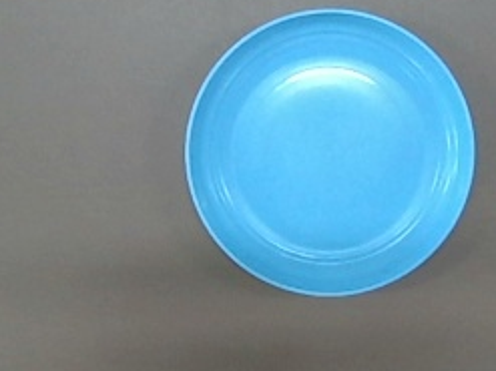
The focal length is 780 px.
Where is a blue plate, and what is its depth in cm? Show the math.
Position in the image: (328, 149)
Edges: (228, 254), (431, 51)
Apparent size = √((431 − 228)² + (254 − 51)²) = 287 px
Real size ≈ 19.6 cm
Distance = focal length × real size ÷ apparent size = 780 × 19.6 ÷ 287 = 53.3 cm
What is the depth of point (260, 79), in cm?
54.2
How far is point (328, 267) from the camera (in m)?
0.556
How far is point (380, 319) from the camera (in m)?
0.574
